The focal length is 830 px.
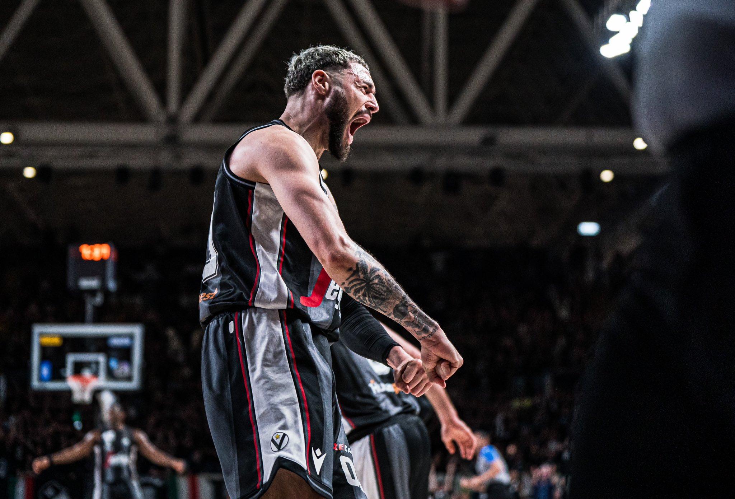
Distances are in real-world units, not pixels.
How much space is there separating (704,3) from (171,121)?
11670mm

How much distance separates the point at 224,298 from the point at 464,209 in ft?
79.7

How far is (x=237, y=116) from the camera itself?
20281mm

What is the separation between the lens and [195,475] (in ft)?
42.5

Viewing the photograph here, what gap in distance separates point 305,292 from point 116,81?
16.6m

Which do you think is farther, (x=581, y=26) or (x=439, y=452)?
(x=439, y=452)

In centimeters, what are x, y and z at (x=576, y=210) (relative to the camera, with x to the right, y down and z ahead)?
(639, -119, 2539)

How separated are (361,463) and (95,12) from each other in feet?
31.0

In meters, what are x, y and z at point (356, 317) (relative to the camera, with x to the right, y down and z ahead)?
(-0.04, 0.26, 3.16)

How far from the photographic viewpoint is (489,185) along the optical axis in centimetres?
2375

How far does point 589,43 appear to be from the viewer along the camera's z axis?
12.5 metres

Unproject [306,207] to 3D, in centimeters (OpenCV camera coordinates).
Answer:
(-18, -13, 247)

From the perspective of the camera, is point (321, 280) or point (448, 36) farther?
point (448, 36)

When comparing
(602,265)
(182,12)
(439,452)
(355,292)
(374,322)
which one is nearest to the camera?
(355,292)

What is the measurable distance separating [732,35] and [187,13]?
15.6m

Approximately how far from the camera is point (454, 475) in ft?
48.9

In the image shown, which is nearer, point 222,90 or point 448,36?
point 222,90

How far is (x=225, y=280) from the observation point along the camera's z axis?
106 inches

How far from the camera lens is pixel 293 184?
251 centimetres

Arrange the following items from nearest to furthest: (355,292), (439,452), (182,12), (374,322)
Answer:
(355,292), (374,322), (182,12), (439,452)

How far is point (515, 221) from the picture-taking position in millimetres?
27609

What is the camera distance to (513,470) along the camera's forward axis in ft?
51.5

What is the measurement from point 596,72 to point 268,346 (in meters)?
16.1
